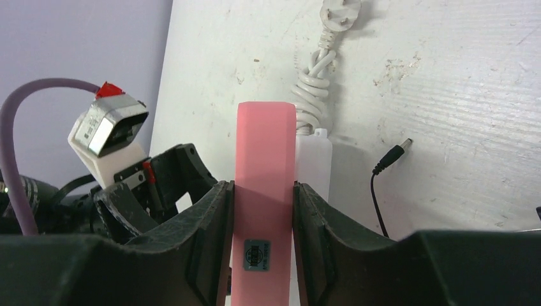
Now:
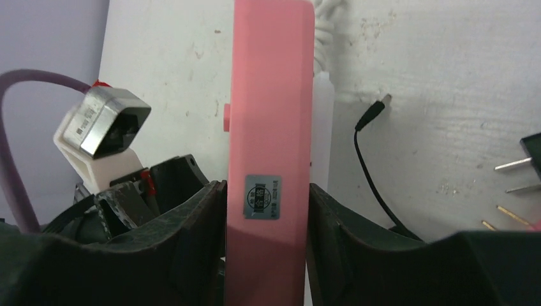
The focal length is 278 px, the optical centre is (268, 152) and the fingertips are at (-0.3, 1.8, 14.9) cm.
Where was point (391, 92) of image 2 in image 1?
[412, 137]
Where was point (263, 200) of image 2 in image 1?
[257, 257]
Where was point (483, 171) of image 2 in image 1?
[502, 229]
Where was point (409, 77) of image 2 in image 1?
[430, 123]
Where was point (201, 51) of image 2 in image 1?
[242, 78]
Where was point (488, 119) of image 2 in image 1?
[511, 176]
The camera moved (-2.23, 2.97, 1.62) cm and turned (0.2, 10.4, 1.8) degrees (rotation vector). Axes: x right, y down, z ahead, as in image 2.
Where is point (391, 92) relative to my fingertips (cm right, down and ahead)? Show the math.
Match in image 1: (412, 137)
Lens distortion: small
Corrected for the turn = (412, 137) rotated by (-0.2, -10.4, -1.8) degrees = (352, 136)
Shift in y = 136 - 92 = 44 px
Pixels from centre = 136 - 152 = -16 px
Depth = (focal length * move down - pixels from centre * move ahead) / shift = (278 * 2.97 - (-16) * 1.62) / 44 = (825.66 - (-25.92)) / 44 = 851.58 / 44 = 19.4 cm
Right of the camera = (x - centre x) * depth / focal length = (391 - 268) * 19.4 / 278 = 8.6 cm
Down from the camera = (y - centre y) * depth / focal length = (92 - 152) * 19.4 / 278 = -4.2 cm
Offset = (right, down, depth) - fingertips = (8.6, -4.2, 19.4) - (-0.3, 1.8, 14.9) = (8.9, -6.0, 4.5) cm
Is that point where the fingertips would close? no
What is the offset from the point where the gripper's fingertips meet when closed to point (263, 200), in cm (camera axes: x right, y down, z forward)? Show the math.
Match in image 1: (257, 257)
Lens distortion: small
Corrected for the turn = (257, 257) rotated by (-0.2, -10.4, -1.8) degrees = (209, 262)
Shift in y = 262 - 200 = 62 px
Pixels from centre = 262 - 152 = 110 px
Depth = (focal length * move down - pixels from centre * move ahead) / shift = (278 * 2.97 - 110 * 1.62) / 62 = (825.66 - 178.2) / 62 = 647.46 / 62 = 10.4 cm
Right of the camera = (x - centre x) * depth / focal length = (263 - 268) * 10.4 / 278 = -0.2 cm
Down from the camera = (y - centre y) * depth / focal length = (200 - 152) * 10.4 / 278 = 1.8 cm
Offset = (right, down, depth) - fingertips = (-0.2, 1.8, 10.4) - (-0.3, 1.8, 14.9) = (0.1, 0.0, -4.5) cm
Is that point where the fingertips would close? no
